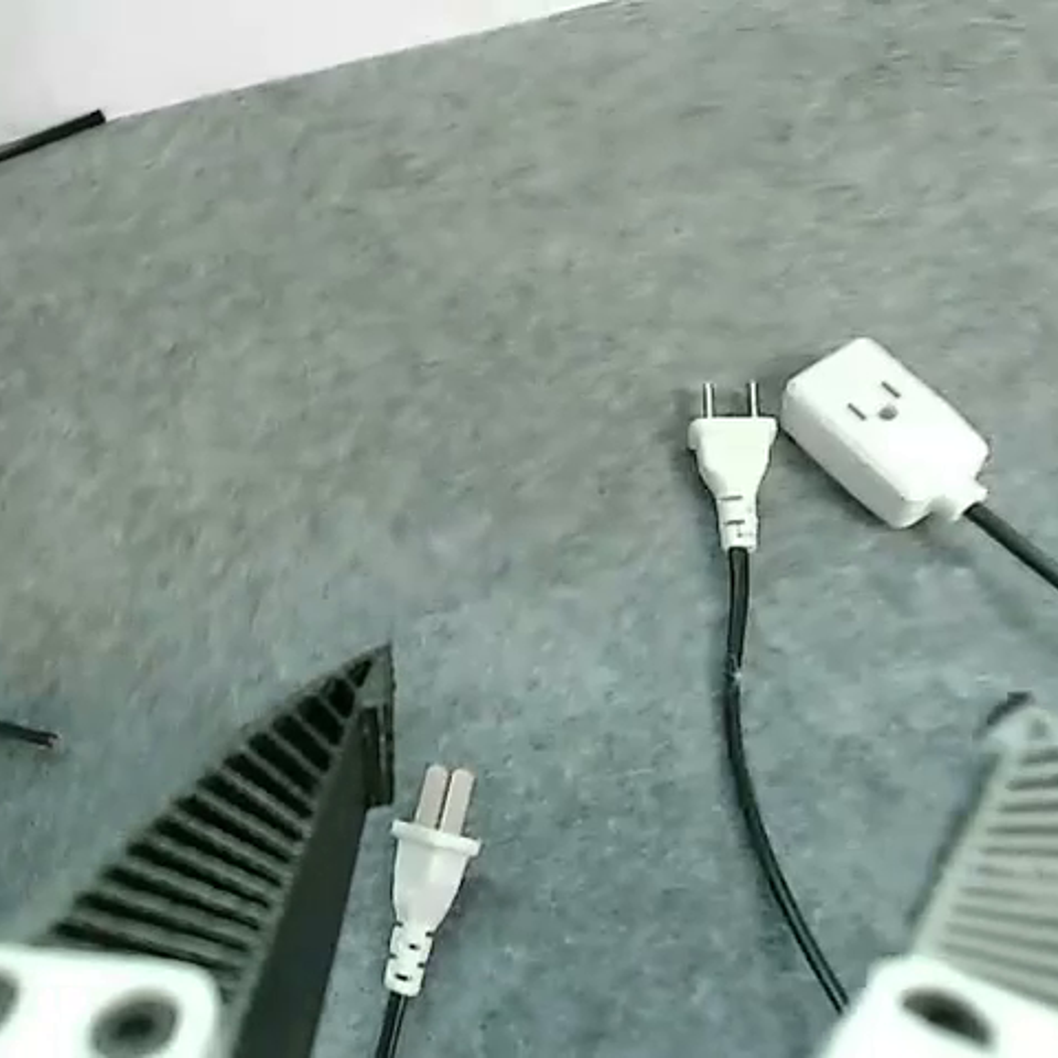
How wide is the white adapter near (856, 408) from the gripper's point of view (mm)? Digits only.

33

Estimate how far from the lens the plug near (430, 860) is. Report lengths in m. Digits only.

0.238

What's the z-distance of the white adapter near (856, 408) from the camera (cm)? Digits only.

27.0

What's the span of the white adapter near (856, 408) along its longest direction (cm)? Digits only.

5.4

